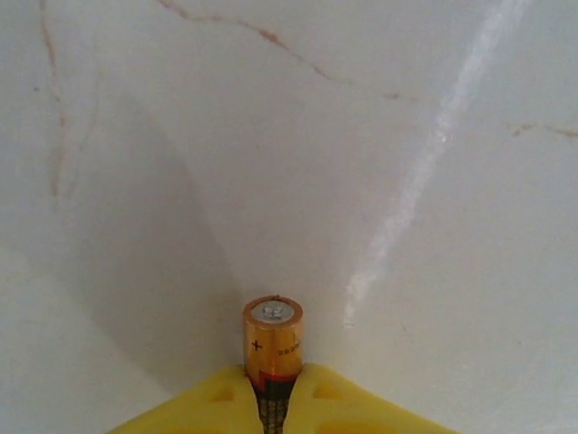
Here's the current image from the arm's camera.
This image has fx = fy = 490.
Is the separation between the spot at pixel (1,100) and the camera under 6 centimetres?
No

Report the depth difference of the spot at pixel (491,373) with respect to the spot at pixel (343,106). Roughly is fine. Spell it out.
Two centimetres

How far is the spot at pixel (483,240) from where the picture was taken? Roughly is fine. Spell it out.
Ten centimetres

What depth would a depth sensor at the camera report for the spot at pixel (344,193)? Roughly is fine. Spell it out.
Nine centimetres

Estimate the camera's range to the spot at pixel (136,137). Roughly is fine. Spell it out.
Eight centimetres

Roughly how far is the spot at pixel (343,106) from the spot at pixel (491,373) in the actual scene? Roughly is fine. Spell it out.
Seven centimetres

